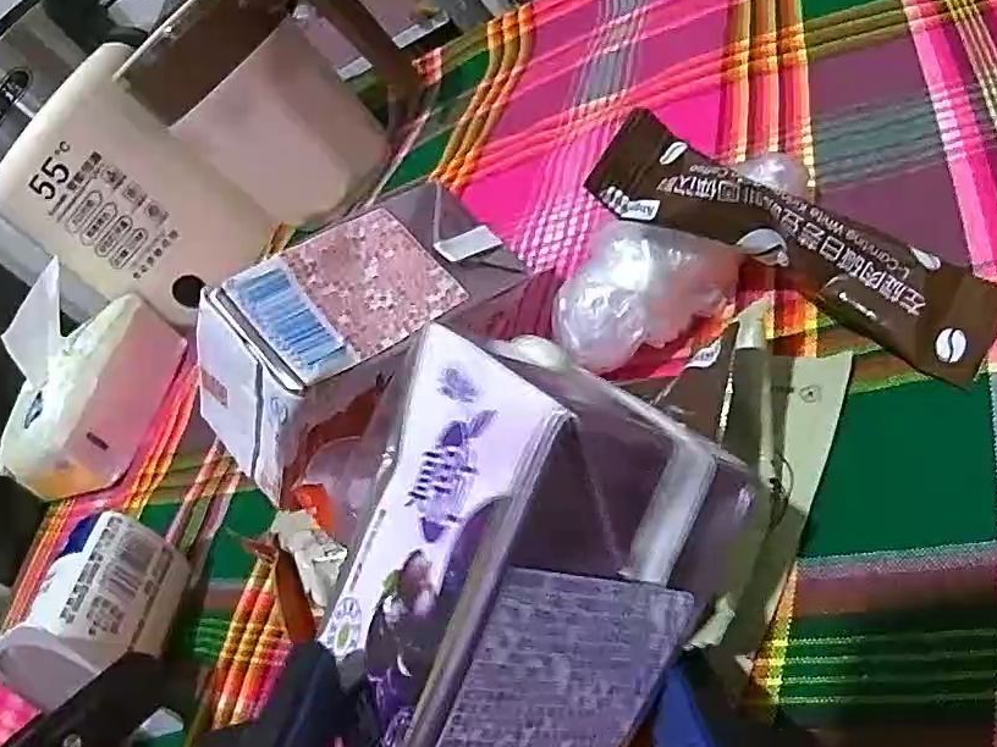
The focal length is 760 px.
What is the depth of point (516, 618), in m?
0.093
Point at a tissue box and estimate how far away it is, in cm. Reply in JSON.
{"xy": [544, 542], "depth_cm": 9.1}
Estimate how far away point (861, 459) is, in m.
0.126
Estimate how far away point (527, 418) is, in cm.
9.1
